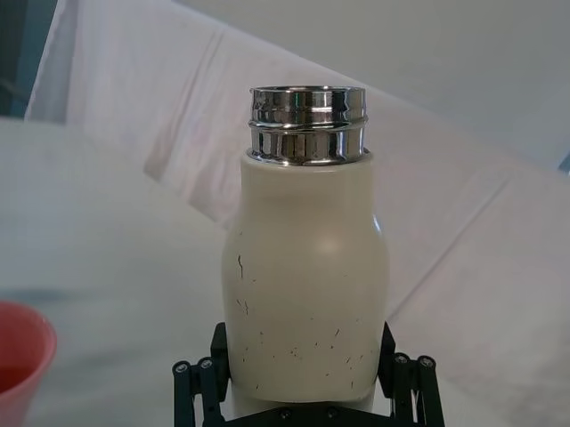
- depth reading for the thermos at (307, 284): 11.7 centimetres
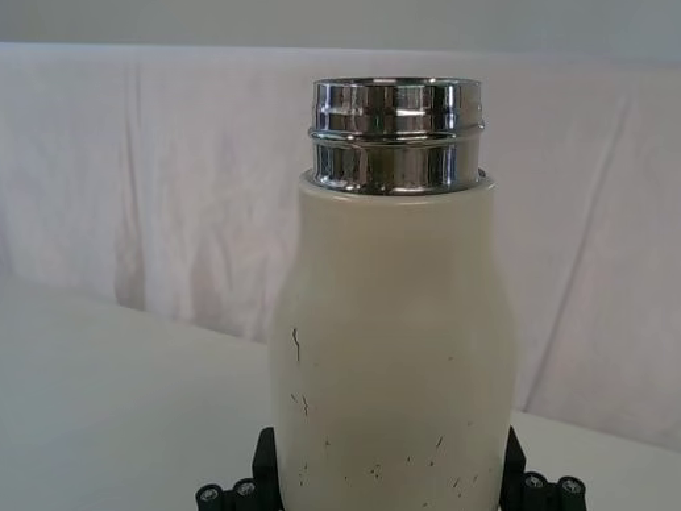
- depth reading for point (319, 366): 12.3 centimetres
